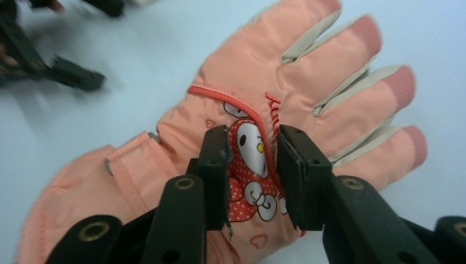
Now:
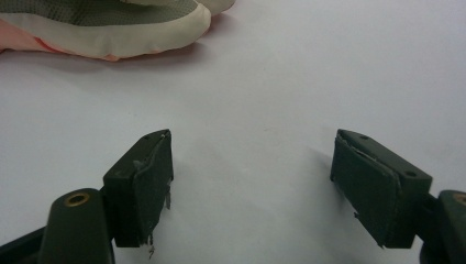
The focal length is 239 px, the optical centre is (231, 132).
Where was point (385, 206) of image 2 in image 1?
on the gripper
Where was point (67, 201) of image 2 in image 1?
on the gripper
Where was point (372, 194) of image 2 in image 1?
on the gripper
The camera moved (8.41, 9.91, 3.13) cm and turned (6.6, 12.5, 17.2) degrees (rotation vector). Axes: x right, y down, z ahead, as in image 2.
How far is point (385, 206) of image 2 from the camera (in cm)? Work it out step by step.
In image 1: it moves with the camera, so can't triangulate
Estimated depth ≈ 6.4 cm
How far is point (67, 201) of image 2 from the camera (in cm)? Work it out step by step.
In image 1: it moves with the camera, so can't triangulate
Estimated depth ≈ 5.7 cm
